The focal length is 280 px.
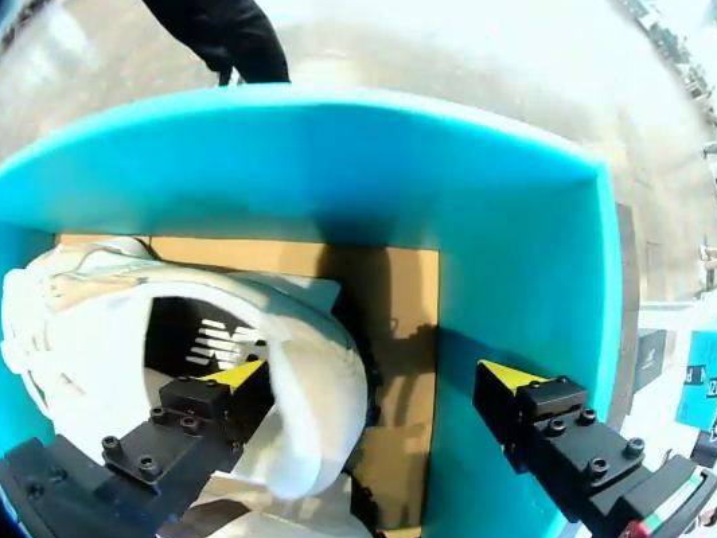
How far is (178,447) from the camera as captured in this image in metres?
0.049

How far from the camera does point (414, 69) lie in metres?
1.098

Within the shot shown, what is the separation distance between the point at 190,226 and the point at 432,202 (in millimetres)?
128

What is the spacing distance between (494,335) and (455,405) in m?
0.063

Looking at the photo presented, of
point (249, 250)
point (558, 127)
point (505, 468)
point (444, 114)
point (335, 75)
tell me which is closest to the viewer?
point (444, 114)

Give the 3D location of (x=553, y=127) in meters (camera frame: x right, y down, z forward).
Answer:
(1.112, -0.818, 1.196)

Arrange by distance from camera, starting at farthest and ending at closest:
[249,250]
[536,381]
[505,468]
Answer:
[249,250]
[505,468]
[536,381]

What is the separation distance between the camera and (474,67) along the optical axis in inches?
45.28

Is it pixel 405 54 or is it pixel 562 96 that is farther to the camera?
pixel 562 96

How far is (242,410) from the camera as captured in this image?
0.082 metres

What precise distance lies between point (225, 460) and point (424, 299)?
0.506ft

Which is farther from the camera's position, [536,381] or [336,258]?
[336,258]

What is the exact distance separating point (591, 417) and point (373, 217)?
0.110 meters

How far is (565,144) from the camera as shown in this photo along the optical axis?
5.6cm

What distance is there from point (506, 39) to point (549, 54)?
34.5 cm

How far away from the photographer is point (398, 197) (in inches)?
3.74

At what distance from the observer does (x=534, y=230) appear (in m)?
0.090

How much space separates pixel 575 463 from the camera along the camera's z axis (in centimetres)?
3.6

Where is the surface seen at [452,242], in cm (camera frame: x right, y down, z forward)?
(5.6, -1.6, 16.3)

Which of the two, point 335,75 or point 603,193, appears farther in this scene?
point 335,75

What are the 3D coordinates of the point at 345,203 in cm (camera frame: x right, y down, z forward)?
(-0.5, -2.4, 10.4)

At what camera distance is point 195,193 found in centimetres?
9.0

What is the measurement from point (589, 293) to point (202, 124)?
4.40 inches
